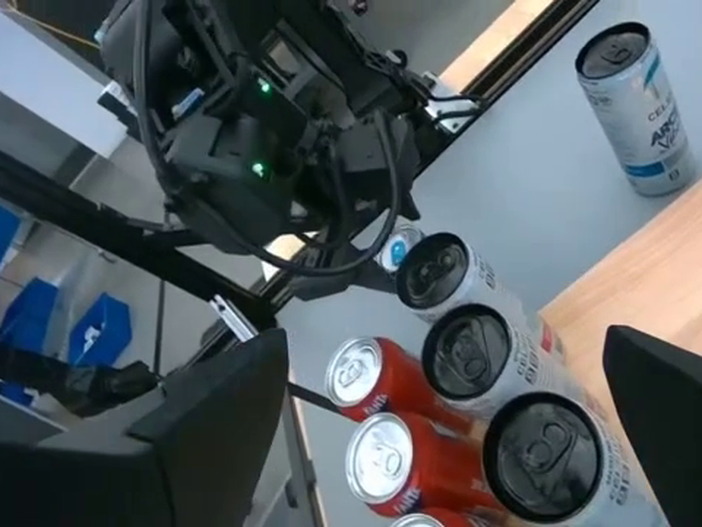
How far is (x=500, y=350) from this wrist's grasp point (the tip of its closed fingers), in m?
0.144

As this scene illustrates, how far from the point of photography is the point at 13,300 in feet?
13.701

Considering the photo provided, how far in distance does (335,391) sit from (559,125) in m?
0.411

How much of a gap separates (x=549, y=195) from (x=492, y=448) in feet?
1.198

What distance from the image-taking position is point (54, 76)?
466.4 cm

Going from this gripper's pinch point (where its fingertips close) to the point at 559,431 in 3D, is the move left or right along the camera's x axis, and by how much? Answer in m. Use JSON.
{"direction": "right", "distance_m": 0.072}

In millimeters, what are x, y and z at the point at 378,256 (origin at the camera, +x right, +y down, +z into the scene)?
(22, -5, 367)

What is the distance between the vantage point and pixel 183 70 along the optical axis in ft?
0.967

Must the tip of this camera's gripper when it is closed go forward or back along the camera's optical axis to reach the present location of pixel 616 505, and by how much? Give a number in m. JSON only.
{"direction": "forward", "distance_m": 0.078}

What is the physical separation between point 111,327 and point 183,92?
11.446 feet

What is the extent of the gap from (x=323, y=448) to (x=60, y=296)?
14.747 ft

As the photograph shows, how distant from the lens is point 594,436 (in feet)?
0.616

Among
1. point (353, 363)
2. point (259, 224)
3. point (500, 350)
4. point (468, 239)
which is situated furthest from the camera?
point (468, 239)

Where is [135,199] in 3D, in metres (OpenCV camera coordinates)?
(-1.952, -0.580, 4.466)

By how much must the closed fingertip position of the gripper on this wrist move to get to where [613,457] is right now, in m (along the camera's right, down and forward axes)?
(0.089, 0.062, 0.078)

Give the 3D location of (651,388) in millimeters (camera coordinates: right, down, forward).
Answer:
(56, 23, 82)

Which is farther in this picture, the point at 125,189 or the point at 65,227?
the point at 125,189

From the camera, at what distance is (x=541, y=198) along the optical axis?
50.7cm

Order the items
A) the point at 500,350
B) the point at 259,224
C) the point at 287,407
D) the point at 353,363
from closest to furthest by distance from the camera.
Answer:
the point at 500,350, the point at 259,224, the point at 353,363, the point at 287,407

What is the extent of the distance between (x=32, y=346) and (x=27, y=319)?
9.55 inches

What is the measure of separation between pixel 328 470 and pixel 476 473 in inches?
10.21

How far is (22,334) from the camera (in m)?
3.734

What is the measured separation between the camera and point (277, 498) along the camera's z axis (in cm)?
56.8

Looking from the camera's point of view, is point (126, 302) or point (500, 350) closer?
point (500, 350)

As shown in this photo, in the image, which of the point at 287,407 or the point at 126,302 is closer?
the point at 287,407

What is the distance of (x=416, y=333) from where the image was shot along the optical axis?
21.03 inches

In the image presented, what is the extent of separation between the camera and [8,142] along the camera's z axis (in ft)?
16.116
